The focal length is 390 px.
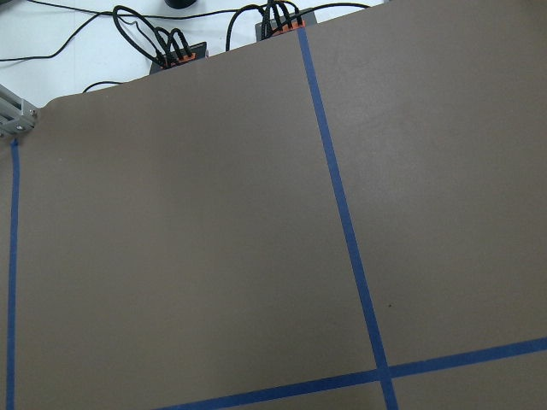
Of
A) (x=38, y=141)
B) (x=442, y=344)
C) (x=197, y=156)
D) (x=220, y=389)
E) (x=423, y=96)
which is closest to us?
(x=442, y=344)

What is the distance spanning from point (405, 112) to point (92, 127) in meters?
0.386

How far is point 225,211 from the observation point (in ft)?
1.435

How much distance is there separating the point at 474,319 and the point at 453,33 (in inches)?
12.21

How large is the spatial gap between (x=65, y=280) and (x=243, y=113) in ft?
0.931

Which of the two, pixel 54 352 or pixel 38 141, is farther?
pixel 38 141

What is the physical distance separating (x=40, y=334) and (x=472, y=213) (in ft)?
1.568

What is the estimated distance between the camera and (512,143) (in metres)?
0.394

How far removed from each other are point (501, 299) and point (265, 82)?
34.0cm

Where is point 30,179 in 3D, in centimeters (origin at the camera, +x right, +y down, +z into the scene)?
(-31.3, -3.1, 50.6)

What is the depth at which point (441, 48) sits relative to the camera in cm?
44.1

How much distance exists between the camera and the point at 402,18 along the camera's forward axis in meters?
0.462

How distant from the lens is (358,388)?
0.359 m

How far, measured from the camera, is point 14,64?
73.0 cm

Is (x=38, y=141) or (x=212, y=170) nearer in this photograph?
(x=212, y=170)

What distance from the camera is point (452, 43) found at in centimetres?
44.0

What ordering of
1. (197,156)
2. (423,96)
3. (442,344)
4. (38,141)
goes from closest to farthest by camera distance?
(442,344), (423,96), (197,156), (38,141)

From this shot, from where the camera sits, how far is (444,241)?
38.1 cm

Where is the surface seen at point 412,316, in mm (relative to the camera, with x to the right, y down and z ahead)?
(129, 105, 367)

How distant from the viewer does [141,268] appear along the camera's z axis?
439mm

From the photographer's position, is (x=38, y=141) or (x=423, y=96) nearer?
(x=423, y=96)

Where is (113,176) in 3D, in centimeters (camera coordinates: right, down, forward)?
(-19.6, -3.3, 48.1)

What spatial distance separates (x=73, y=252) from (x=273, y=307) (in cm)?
25.0
